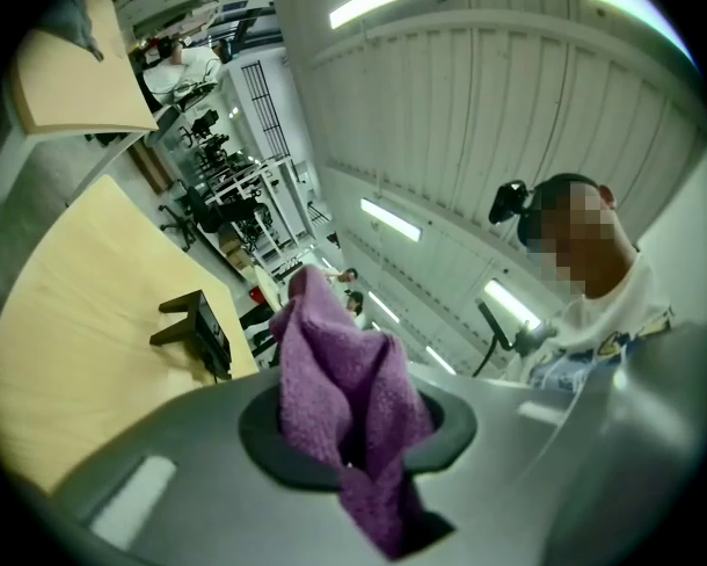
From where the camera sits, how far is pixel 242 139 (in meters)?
4.283

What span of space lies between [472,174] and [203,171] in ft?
16.831

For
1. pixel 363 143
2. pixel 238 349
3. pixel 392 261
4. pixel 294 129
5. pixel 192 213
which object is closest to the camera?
pixel 238 349

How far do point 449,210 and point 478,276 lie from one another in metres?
0.799

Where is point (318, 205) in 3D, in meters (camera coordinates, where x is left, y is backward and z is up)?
(1.578, -7.325, 3.455)

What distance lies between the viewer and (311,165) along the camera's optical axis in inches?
249.64

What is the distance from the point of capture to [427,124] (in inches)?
42.69

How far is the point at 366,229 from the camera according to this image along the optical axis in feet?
10.037

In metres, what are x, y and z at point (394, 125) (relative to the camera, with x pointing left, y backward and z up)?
(-0.409, -1.312, 1.512)

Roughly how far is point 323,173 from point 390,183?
1638 millimetres

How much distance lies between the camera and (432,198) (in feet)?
5.222

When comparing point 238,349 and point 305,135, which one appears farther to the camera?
point 305,135

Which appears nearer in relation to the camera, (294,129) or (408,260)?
(408,260)

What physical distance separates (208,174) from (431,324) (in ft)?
19.921

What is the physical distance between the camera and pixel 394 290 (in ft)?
12.108

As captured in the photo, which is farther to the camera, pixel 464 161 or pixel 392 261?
pixel 392 261

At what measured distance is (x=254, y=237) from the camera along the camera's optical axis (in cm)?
227.5

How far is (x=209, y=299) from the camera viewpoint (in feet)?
1.318

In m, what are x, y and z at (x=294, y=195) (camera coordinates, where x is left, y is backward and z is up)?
(0.889, -2.403, 1.331)

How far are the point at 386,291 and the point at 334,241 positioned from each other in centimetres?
189.5

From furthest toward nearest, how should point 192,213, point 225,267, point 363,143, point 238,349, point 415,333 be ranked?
point 415,333
point 225,267
point 363,143
point 192,213
point 238,349

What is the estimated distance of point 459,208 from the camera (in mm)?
1414

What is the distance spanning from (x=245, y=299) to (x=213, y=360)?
249.5 cm
